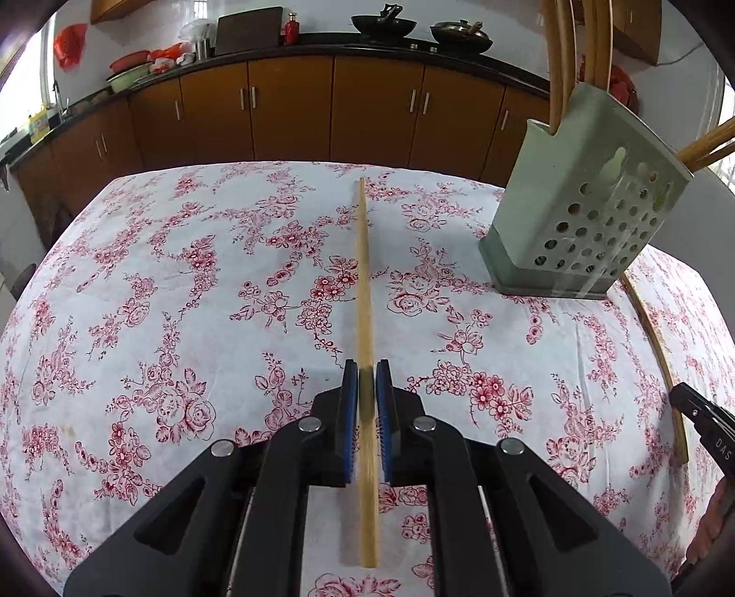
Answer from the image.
Find the depth of the flowered tablecloth near column 183, row 298. Tell me briefly. Estimated at 5.8 inches.
Now find how far pixel column 398, row 187 is from pixel column 472, row 66. Tell me briefly. Estimated: 45.3 inches.
Camera-to-pixel column 432, row 378 range? Tell me briefly. 5.3 inches from the camera.
What depth would a depth sensor at the camera report for the pale green perforated utensil holder near column 582, row 220? Answer in a sentence. I'd estimate 5.0 inches.
